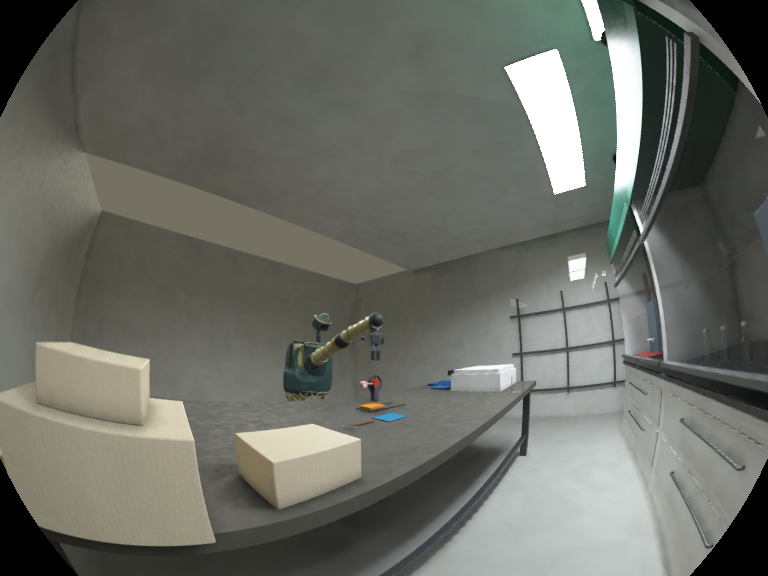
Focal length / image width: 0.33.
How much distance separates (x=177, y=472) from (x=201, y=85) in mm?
2407

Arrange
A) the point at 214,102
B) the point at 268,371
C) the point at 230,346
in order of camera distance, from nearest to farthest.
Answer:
the point at 214,102 < the point at 230,346 < the point at 268,371

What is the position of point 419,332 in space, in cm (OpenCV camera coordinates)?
(72.6, 91.1, 509.2)

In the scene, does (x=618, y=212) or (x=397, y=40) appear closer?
(x=397, y=40)

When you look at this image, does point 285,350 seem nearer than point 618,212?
No

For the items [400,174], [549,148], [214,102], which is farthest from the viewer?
[400,174]

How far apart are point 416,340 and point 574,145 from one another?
172.07 inches

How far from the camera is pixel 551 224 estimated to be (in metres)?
3.30

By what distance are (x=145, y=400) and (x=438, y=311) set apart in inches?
191.82

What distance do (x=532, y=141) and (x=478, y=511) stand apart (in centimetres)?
310.1

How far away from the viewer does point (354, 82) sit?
1.44 meters

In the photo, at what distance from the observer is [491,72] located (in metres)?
1.26

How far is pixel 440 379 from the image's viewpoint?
4529 millimetres

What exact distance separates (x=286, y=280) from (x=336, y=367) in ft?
7.71

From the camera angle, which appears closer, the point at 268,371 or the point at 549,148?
the point at 549,148

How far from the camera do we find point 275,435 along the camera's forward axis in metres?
0.52

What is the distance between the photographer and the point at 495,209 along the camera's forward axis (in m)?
3.10

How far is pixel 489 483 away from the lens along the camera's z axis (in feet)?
3.85

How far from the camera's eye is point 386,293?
19.490ft

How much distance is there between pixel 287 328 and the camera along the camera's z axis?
5.03 m

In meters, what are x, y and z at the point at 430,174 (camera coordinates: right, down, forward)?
(0.503, -1.228, 2.521)

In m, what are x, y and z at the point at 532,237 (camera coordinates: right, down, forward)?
(2.555, -0.869, 3.784)

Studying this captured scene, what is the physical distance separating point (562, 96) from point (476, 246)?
312.6 cm
